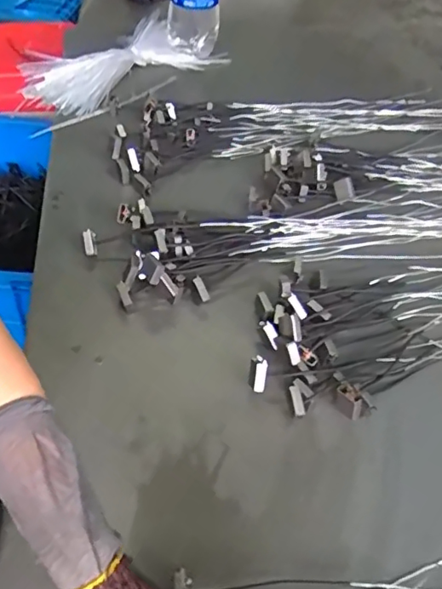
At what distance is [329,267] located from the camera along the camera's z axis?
0.778m

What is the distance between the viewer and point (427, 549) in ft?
1.744

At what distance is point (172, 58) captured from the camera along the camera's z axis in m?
1.147

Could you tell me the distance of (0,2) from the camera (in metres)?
1.617

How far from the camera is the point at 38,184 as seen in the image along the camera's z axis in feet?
4.488

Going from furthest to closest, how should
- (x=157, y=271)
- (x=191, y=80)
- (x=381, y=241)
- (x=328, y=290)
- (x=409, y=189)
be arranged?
1. (x=191, y=80)
2. (x=409, y=189)
3. (x=381, y=241)
4. (x=328, y=290)
5. (x=157, y=271)

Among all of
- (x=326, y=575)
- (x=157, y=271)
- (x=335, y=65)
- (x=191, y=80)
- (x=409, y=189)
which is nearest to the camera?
(x=326, y=575)

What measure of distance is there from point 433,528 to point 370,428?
113 millimetres

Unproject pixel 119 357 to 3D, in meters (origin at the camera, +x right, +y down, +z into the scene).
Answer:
(-0.122, 0.075, 0.645)

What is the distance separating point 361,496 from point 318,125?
0.683 m

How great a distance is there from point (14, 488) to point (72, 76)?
2.739 ft

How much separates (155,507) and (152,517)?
0.036ft

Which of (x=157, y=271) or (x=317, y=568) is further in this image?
(x=157, y=271)

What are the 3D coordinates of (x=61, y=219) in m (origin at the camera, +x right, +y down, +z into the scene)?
(-0.240, -0.113, 0.808)

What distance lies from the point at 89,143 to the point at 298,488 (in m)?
0.635

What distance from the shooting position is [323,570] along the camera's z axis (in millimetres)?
512

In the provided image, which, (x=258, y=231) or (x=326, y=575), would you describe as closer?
(x=326, y=575)

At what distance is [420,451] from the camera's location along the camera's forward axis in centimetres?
59.7

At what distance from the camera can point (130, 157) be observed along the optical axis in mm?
869

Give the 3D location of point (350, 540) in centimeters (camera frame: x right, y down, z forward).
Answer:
(12.4, 23.9, 53.3)

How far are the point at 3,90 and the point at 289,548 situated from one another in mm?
1249

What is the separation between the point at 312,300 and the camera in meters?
0.711

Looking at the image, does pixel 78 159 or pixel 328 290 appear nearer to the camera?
pixel 328 290
